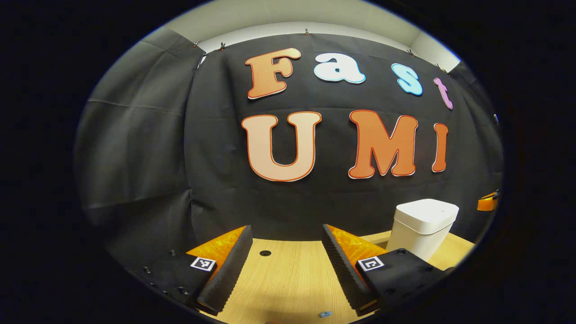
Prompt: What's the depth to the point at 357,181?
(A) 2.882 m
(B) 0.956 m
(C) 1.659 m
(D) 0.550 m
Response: D

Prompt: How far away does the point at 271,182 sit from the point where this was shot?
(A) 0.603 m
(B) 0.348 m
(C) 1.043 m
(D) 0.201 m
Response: A

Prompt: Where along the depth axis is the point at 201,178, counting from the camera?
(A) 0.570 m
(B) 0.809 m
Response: A

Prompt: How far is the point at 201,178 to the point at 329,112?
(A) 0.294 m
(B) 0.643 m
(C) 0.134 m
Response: B

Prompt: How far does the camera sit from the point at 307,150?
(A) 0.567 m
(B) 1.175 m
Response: A

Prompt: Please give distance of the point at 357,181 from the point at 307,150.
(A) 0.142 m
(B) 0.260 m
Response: B

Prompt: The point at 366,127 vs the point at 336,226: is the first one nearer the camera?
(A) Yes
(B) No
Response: A

